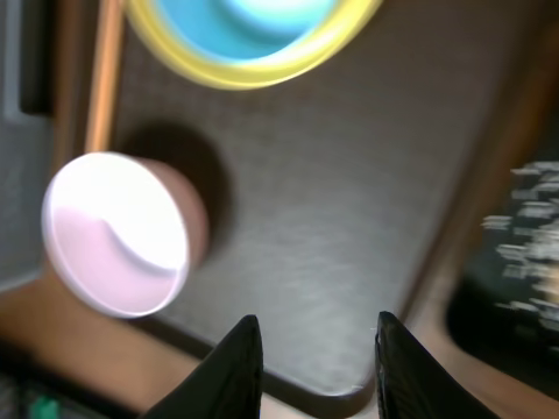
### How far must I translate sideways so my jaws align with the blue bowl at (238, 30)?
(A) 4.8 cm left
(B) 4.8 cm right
A

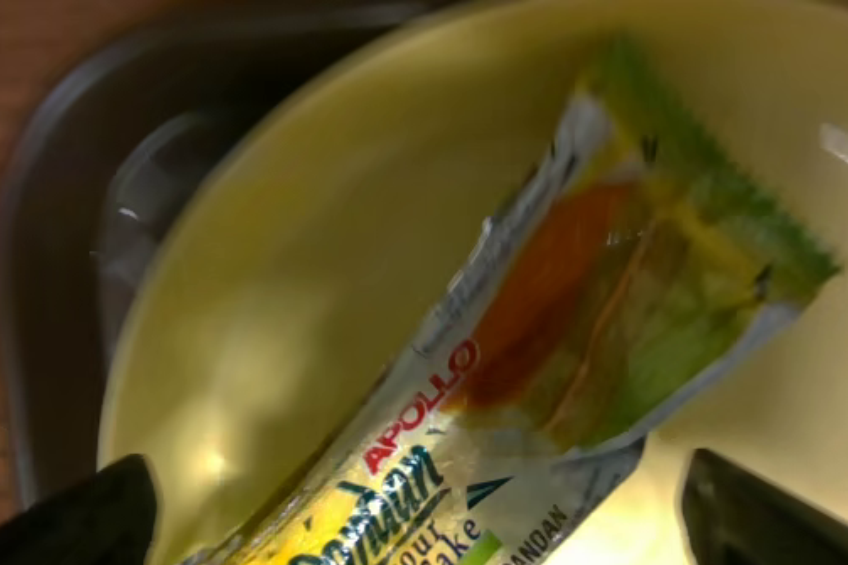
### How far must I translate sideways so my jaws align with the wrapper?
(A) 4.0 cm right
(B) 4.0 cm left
A

